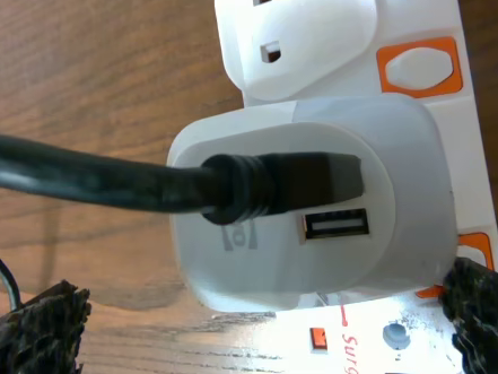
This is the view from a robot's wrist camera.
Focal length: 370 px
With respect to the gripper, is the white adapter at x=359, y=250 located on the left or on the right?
right
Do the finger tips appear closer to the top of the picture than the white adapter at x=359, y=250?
no
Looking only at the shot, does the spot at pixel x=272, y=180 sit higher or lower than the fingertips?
higher
